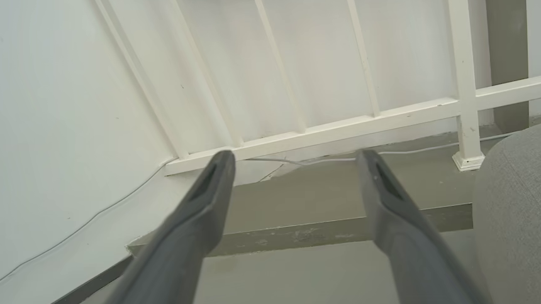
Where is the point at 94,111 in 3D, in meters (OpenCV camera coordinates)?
(-0.483, -0.112, 0.851)

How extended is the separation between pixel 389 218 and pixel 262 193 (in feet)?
2.966

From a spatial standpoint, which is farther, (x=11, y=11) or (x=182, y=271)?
(x=11, y=11)

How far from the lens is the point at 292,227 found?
78.9 centimetres

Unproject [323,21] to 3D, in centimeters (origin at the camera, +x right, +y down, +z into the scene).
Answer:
(15.6, -39.1, 89.0)

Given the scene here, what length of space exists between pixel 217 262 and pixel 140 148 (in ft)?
1.318

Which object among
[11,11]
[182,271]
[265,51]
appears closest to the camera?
[182,271]

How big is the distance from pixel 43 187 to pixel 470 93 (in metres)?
1.091

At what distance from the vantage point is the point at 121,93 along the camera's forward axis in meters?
0.873

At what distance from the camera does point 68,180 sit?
0.859m

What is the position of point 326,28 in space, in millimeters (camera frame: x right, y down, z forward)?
(168, -371, 896)

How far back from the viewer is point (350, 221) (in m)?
0.735

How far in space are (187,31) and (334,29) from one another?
42.9 cm

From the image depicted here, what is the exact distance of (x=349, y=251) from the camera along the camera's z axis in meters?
0.745

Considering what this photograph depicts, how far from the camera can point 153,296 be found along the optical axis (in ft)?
0.210

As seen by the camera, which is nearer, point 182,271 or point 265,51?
point 182,271

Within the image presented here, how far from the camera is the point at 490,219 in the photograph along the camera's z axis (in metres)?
0.389

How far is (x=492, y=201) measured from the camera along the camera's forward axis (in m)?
0.381

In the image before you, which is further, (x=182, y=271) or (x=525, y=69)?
(x=525, y=69)

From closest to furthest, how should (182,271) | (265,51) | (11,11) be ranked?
(182,271) < (11,11) < (265,51)

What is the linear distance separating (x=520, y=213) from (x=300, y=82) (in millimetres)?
763

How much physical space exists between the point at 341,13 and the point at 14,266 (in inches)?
44.99

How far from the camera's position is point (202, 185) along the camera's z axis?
0.095m
